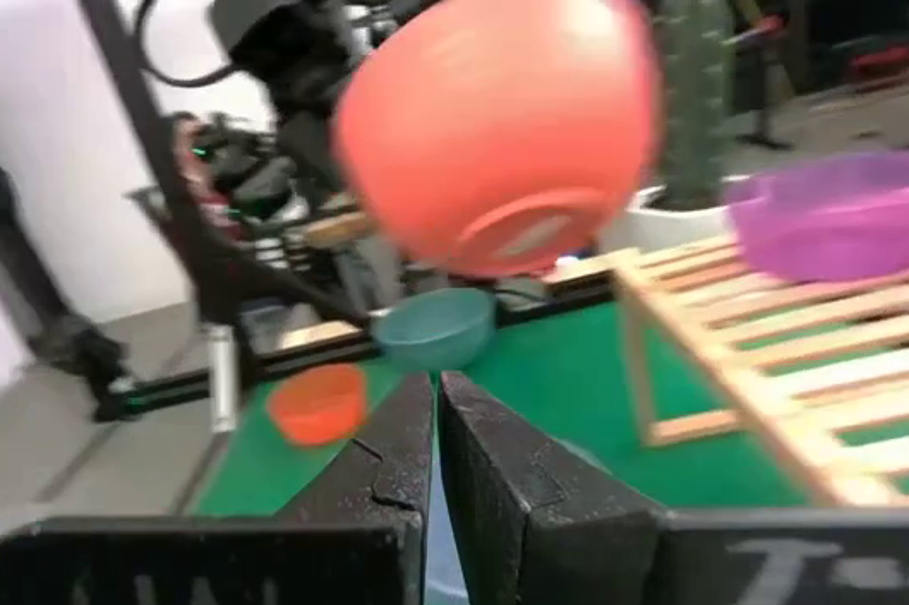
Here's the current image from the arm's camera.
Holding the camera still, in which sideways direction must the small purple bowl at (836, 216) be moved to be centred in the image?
left
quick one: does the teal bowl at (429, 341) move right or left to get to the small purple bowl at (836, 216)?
right
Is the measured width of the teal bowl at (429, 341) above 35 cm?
No
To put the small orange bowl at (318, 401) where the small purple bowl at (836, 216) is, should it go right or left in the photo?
right
